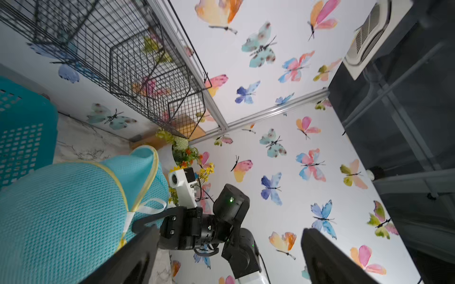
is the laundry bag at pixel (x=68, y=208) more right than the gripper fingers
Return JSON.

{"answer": false}

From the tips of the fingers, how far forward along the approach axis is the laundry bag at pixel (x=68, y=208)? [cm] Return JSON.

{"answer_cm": 6.7}

